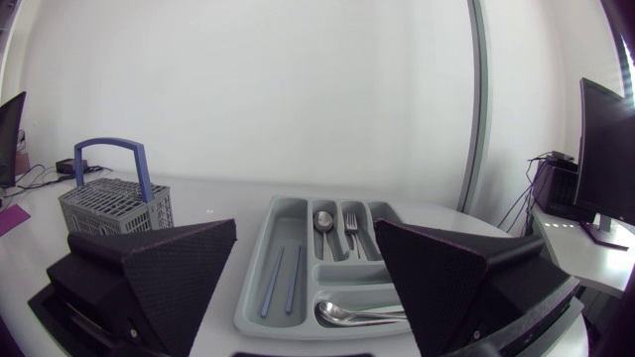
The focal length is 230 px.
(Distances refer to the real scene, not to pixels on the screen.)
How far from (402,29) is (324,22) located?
11.82 inches

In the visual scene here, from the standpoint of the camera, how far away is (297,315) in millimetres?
248

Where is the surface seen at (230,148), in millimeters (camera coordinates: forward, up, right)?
(791, 70, -284)

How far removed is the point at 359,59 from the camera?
2.378 feet

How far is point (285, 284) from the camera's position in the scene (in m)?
0.312

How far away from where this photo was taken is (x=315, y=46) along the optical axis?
711mm

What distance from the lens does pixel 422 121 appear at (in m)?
0.779

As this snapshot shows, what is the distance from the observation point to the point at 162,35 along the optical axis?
0.669 metres

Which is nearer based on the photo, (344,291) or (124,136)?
(344,291)

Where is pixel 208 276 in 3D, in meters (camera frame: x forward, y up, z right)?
(0.082, -0.047, -0.043)

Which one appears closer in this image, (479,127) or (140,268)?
(140,268)

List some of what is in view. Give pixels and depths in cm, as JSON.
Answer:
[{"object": "organizer", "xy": [260, 268], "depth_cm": 31.7}]

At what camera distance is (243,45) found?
703 millimetres

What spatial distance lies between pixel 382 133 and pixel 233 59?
23.86 inches

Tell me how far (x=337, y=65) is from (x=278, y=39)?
0.765 feet

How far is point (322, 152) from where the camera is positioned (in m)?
0.802

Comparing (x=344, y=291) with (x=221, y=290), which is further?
(x=221, y=290)

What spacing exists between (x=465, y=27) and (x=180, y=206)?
4.235 ft
